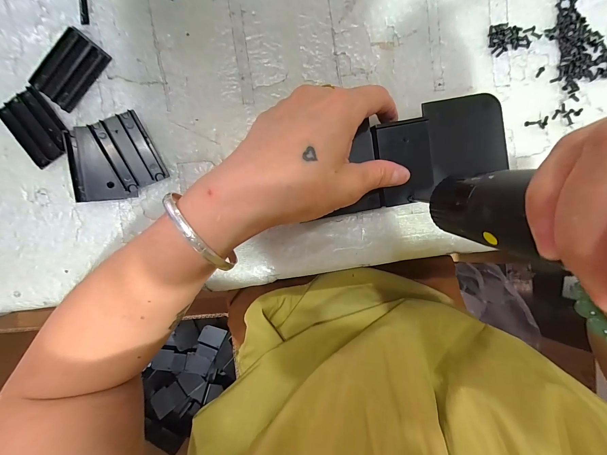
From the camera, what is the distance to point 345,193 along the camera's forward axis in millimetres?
155

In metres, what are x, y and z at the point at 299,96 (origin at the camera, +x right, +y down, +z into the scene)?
(-0.002, -0.077, 0.159)

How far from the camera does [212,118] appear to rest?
21.9 cm

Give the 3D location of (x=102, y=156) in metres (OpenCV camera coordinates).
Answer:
(-0.153, -0.054, 0.206)

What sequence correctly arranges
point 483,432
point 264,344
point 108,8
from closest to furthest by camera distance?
1. point 483,432
2. point 108,8
3. point 264,344

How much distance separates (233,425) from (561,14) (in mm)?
437

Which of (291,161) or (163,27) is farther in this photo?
(163,27)

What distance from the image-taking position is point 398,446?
13.0cm

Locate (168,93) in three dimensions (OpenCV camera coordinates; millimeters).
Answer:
(-108, -107, 217)

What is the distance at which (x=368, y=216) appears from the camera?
0.749ft

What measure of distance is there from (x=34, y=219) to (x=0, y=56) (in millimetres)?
127

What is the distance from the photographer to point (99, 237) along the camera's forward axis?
0.22 meters

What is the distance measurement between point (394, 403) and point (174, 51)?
0.939 feet

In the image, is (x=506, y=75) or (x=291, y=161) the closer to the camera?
(x=291, y=161)

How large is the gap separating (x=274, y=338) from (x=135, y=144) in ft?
0.74

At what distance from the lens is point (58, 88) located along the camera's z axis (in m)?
0.21

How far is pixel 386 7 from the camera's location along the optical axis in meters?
0.21

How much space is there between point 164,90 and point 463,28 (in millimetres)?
246

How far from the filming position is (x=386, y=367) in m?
0.17

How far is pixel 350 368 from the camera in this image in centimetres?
17.2

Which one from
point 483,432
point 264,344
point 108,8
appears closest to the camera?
point 483,432

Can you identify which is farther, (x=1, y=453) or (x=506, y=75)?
(x=506, y=75)

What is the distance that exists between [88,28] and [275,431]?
313 millimetres
